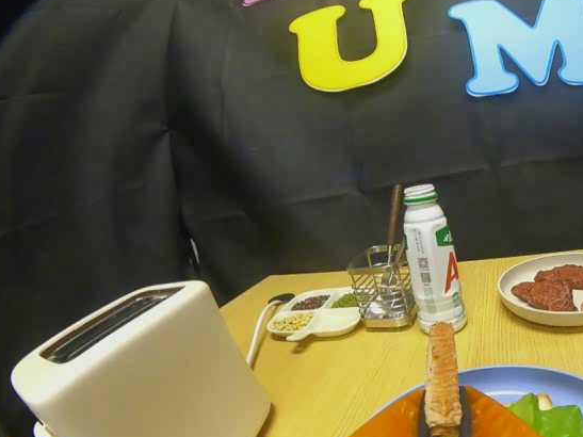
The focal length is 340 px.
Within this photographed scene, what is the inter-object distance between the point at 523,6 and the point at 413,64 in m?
0.324

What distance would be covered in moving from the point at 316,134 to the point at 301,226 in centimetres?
25.4

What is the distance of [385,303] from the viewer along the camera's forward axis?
1.419ft

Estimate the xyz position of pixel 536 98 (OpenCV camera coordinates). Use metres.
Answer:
(0.471, -0.309, 0.539)

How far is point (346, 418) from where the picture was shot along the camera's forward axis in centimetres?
26.5

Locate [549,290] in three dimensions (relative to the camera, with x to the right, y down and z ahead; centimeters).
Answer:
(32.0, 10.6, 33.5)

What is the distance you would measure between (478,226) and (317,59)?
2.047 feet

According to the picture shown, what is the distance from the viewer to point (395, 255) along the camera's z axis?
1.586 feet

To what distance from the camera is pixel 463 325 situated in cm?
36.7

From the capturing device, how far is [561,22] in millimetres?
471

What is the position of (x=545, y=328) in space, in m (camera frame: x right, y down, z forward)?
(0.280, 0.149, 0.293)

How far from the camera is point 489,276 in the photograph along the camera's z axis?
0.492 meters

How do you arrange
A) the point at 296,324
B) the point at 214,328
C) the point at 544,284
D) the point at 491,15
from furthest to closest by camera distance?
the point at 491,15 → the point at 296,324 → the point at 544,284 → the point at 214,328

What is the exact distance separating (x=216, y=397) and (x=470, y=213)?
2.068 feet

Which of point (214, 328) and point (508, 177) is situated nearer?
point (214, 328)

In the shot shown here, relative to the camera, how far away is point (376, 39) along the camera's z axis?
72.1cm

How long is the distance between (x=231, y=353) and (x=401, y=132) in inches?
24.55

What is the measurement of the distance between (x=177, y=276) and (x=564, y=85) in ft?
3.706

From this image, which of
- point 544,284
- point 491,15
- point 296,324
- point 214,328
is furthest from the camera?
point 491,15

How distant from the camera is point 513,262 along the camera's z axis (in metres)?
0.523

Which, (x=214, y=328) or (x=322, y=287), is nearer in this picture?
(x=214, y=328)

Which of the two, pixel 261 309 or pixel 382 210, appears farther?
pixel 382 210

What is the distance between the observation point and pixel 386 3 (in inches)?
27.48
